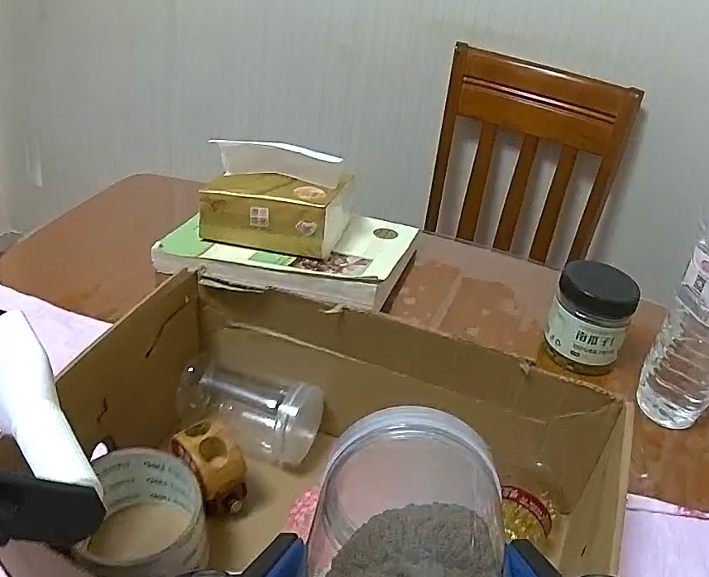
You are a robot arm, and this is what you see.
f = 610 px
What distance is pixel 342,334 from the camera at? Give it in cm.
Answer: 38.5cm
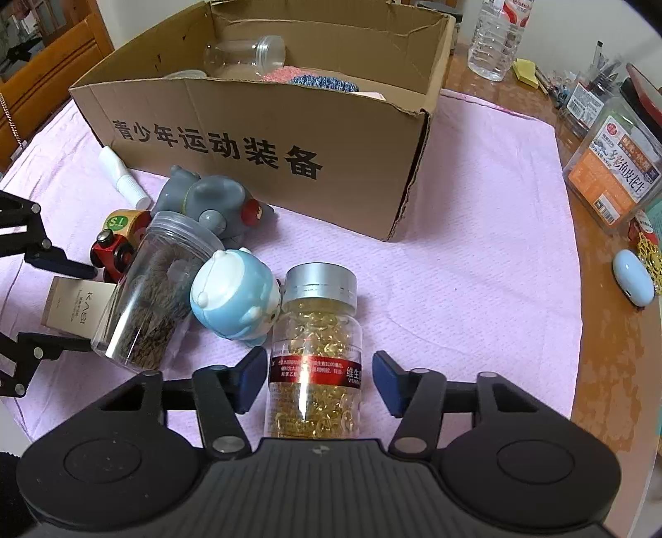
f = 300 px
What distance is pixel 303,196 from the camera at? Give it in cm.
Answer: 19.6cm
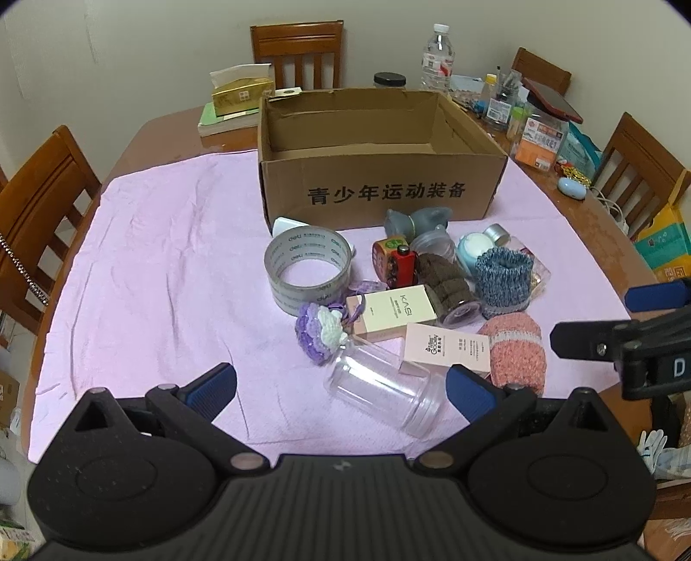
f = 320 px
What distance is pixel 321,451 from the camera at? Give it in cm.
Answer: 23.9cm
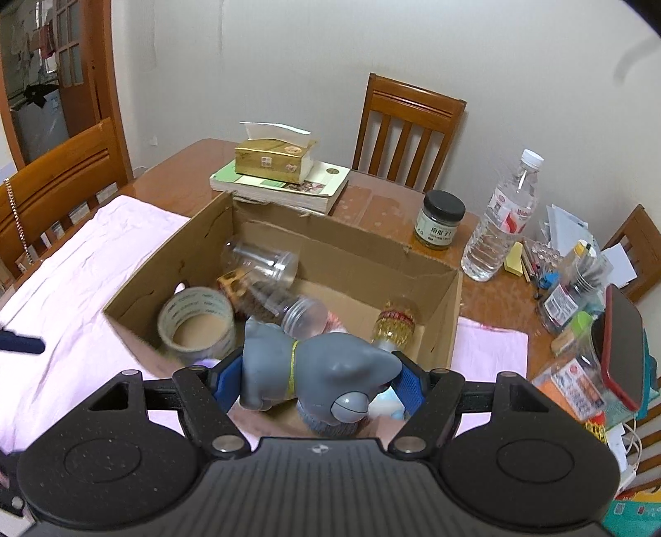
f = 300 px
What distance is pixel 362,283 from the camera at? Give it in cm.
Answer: 37.8cm
